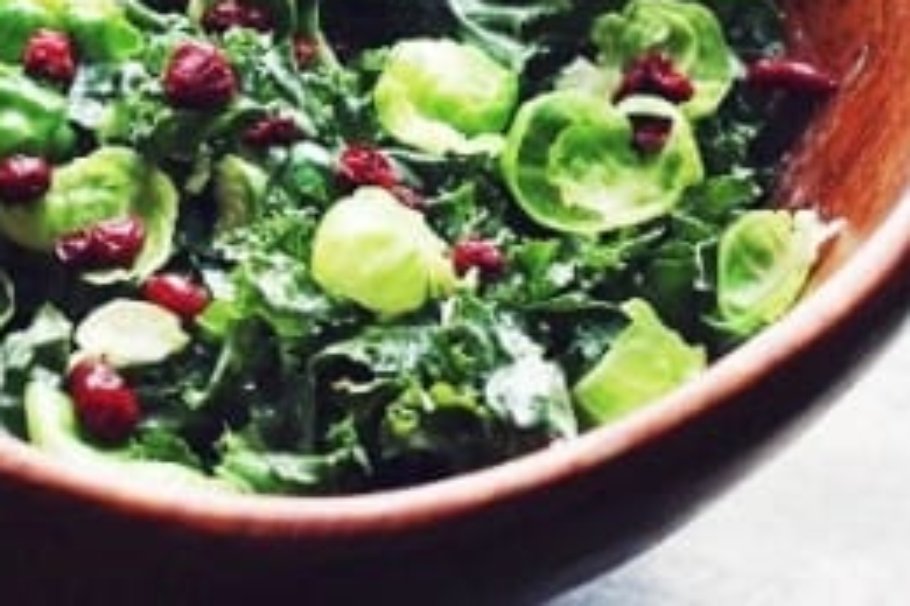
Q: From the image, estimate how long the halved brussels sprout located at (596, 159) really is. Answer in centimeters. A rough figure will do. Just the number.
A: 4
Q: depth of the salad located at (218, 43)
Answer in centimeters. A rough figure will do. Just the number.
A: 72
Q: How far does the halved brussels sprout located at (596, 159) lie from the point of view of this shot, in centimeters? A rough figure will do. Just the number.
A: 71
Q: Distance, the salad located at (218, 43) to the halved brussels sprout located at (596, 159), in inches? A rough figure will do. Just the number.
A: 3
